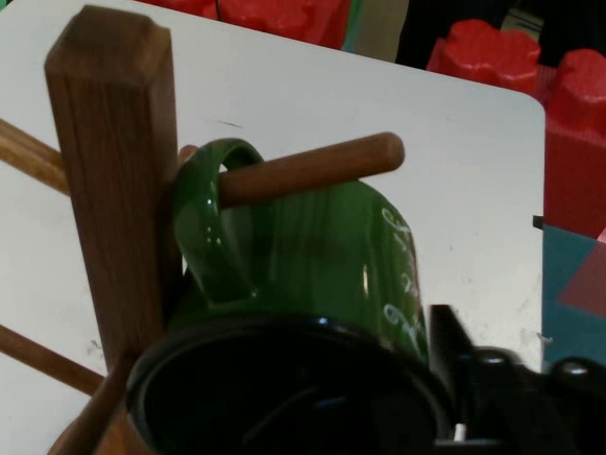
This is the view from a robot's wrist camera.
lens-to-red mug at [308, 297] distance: No red mug in view.
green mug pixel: [306, 254]
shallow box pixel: Not in this picture.
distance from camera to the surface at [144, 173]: 14.7 cm.
